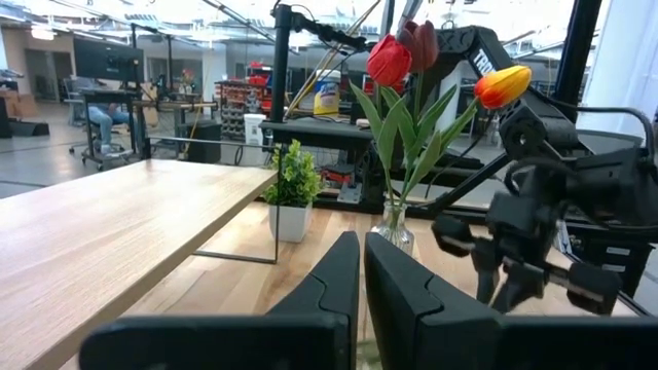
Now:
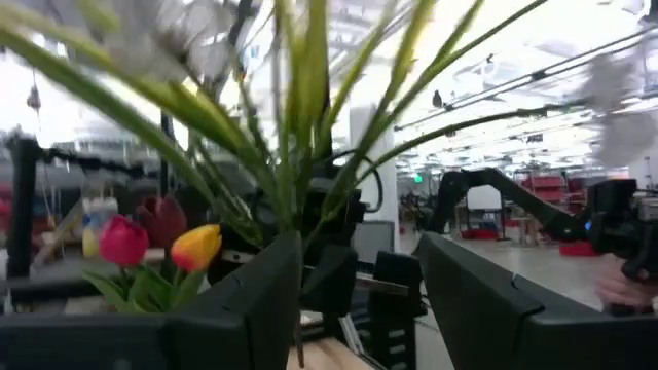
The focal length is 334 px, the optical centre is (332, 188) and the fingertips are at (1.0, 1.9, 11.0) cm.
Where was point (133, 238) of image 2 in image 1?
[401, 57]
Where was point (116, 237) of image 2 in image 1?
[386, 54]
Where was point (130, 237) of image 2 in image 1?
[399, 55]
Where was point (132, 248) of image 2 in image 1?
[398, 67]
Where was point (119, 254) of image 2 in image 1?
[387, 72]
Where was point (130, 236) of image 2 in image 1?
[399, 54]
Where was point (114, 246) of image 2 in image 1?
[384, 62]
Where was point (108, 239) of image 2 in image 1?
[378, 56]
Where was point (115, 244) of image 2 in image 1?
[385, 60]
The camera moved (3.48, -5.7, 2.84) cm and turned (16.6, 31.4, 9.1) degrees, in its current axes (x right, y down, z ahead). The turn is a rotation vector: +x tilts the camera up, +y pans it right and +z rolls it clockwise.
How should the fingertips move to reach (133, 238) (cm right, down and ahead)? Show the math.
Match in image 1: (401, 57)
Lens distortion: small
Corrected for the turn = (401, 57) rotated by (-16.6, -31.4, -9.1) degrees = (199, 164)
Disparity in y = 164 − 238 = -74 px
Pixels from centre = 164 − 188 = -24 px
Depth = (focal length × move down − pixels from centre × move ahead) ÷ disparity = (334 × (-5.7) − (-24) × 2.84) ÷ (-74) = (-1903.8 − (-68.16)) ÷ (-74) = -1835.64 ÷ (-74) = 24.8 cm
Right of the camera ≈ -15.0 cm
Down from the camera ≈ 3.8 cm
Offset = (right, down, depth) − fingertips = (-15.0, 3.8, 24.8) − (1.0, 1.9, 11.0) = (-16.0, 1.9, 13.8) cm
Between the fingers? no
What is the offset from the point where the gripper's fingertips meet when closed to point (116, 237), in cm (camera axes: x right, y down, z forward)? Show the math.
Match in image 1: (386, 54)
Lens distortion: small
Corrected for the turn = (386, 54) rotated by (-16.6, -31.4, -9.1) degrees = (183, 161)
Disparity in y = 161 − 237 = -76 px
Pixels from centre = 161 − 188 = -27 px
Depth = (focal length × move down − pixels from centre × move ahead) ÷ disparity = (334 × (-5.7) − (-27) × 2.84) ÷ (-76) = (-1903.8 − (-76.68)) ÷ (-76) = -1827.12 ÷ (-76) = 24.0 cm
Right of the camera ≈ -15.7 cm
Down from the camera ≈ 3.6 cm
Offset = (right, down, depth) − fingertips = (-15.7, 3.6, 24.0) − (1.0, 1.9, 11.0) = (-16.7, 1.7, 13.0) cm
Between the fingers? no
